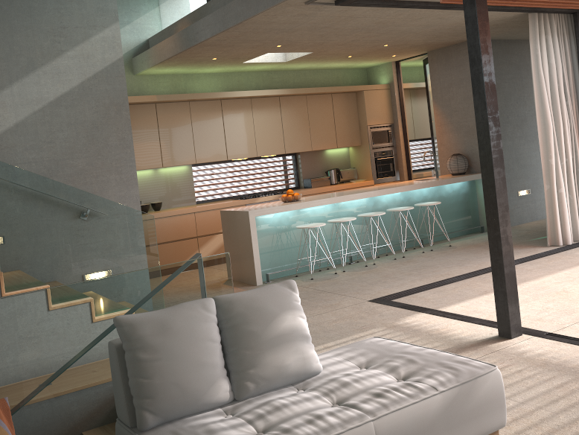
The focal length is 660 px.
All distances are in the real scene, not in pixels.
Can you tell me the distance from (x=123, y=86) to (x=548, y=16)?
17.2 feet

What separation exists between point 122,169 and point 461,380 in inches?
195

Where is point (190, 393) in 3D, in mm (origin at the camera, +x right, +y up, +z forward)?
(-441, -781, 3036)

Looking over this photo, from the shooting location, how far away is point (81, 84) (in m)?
6.85

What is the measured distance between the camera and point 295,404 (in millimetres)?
3007

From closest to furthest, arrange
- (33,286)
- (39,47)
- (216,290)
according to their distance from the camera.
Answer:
(216,290) → (33,286) → (39,47)

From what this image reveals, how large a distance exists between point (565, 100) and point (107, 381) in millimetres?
6798

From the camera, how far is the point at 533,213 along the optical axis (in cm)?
1054

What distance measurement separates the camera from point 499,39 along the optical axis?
33.0 ft

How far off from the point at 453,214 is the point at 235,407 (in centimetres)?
729

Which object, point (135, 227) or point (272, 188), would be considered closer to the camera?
point (135, 227)

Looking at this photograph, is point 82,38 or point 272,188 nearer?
point 82,38

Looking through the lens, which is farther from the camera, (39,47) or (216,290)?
(39,47)

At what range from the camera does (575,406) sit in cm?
356

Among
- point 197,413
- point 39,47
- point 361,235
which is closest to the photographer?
point 197,413

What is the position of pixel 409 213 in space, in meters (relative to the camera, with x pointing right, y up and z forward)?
(1.62, 0.06, 8.83)

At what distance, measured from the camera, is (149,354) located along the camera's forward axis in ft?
9.80

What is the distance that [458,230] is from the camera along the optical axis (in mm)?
9749

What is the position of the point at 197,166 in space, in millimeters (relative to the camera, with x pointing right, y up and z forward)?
(-1466, 820, 10555)

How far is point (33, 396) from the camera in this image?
3430mm

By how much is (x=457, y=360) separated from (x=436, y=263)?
15.8 ft

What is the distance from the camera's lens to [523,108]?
1038 cm

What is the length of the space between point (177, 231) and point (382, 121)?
13.8ft
